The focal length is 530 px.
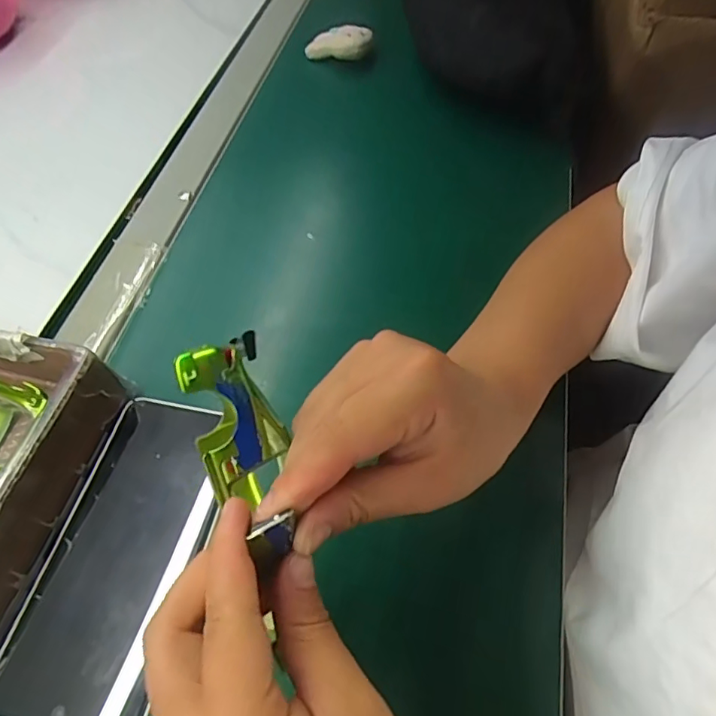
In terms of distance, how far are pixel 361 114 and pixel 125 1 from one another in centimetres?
31.7

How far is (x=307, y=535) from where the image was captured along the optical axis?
181 millimetres

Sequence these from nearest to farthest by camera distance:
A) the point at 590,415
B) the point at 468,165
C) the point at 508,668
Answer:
the point at 508,668
the point at 590,415
the point at 468,165

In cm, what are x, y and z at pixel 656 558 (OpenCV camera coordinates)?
(11.5, 7.7, 20.3)

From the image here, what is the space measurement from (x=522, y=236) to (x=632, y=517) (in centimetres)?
52.1

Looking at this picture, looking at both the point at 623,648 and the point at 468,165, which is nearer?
the point at 623,648

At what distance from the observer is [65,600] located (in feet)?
0.855

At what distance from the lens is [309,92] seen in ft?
1.791

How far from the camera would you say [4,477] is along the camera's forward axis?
0.259 m

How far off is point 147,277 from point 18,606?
22.5 cm

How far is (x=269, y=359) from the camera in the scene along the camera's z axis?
1.145 ft

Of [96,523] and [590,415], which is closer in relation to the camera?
[96,523]

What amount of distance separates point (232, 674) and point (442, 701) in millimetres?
171

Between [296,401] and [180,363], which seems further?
[296,401]

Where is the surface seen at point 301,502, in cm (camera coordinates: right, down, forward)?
(-1.9, 4.9, 17.8)

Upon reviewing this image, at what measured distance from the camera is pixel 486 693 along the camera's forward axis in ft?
0.904

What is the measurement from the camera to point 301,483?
0.177 m

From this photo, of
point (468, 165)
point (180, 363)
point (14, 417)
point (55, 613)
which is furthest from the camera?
point (468, 165)

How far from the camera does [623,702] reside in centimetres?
20.9

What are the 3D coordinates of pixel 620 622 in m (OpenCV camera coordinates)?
(0.109, 0.110, 0.218)

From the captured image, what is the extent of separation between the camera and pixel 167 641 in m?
0.164

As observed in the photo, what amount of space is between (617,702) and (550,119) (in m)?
0.488

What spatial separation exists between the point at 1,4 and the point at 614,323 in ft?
2.230
